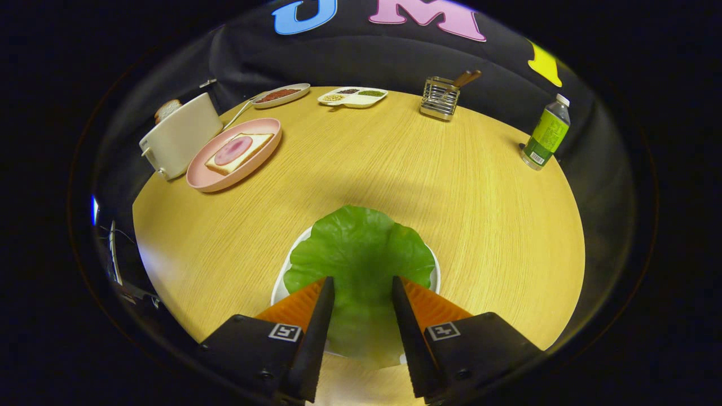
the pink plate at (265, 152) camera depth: 25 centimeters
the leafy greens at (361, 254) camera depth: 15 centimeters
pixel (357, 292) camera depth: 14 centimeters
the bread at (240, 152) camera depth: 24 centimeters
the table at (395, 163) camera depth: 26 centimeters
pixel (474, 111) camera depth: 39 centimeters
